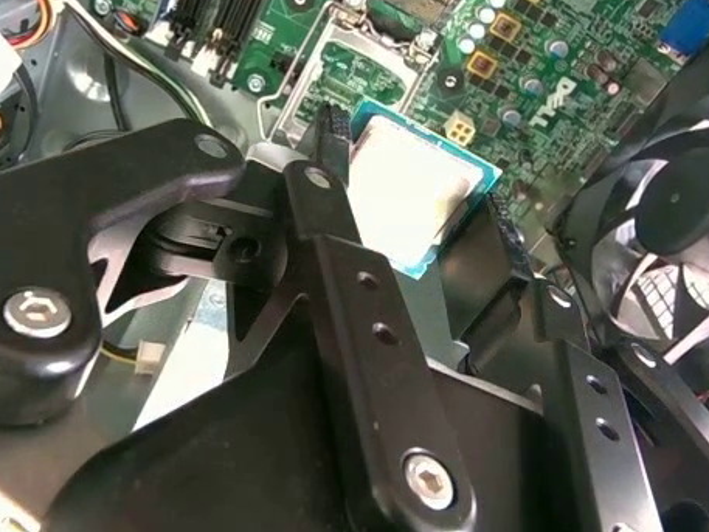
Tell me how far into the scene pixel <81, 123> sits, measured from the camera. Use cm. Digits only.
30.2
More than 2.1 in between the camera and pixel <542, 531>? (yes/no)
Yes.
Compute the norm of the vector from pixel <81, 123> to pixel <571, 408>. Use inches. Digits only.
11.3
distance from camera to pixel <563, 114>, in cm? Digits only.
27.7
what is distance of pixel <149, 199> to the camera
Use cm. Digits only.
9.0
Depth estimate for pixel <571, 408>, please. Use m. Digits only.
0.088
